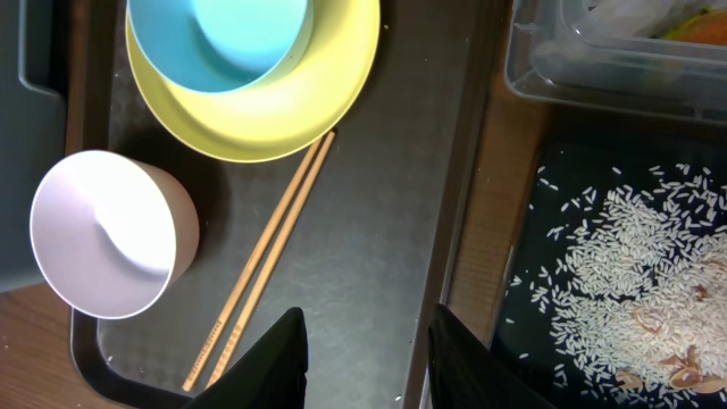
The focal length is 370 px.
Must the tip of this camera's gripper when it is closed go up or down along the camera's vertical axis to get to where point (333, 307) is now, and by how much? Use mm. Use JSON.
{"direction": "down", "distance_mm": 45}

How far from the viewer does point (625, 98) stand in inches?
9.01

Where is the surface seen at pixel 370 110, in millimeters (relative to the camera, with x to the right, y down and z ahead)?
(8, -65, 261)

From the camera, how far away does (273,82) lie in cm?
25.7

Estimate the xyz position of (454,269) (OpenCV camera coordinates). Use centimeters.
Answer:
(6.8, 4.8, 26.3)

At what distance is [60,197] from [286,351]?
284 millimetres

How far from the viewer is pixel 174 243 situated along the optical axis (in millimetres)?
248

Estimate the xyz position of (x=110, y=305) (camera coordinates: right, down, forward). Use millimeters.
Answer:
(-185, 76, 271)

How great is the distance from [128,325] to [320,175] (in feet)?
0.71

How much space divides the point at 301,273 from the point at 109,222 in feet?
0.54

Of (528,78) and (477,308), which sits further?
(477,308)

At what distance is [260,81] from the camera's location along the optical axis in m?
0.23

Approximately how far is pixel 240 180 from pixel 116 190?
3.95 inches

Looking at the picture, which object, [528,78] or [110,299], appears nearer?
[528,78]

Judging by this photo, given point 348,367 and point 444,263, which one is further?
point 348,367

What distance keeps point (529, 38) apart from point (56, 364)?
0.47 metres

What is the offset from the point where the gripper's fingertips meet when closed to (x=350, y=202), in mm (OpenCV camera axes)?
(-7, -35, 176)

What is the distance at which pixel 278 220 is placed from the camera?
28.1 cm

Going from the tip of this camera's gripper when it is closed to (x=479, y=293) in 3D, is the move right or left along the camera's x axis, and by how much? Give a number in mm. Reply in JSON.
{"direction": "right", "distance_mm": 85}

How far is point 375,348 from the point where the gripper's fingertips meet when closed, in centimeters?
19.8

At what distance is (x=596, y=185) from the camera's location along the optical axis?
0.783 feet

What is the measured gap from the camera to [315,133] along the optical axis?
0.26 m

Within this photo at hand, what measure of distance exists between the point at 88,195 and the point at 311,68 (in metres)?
0.20

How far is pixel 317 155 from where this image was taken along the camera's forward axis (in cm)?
27.0

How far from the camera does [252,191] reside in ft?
0.93
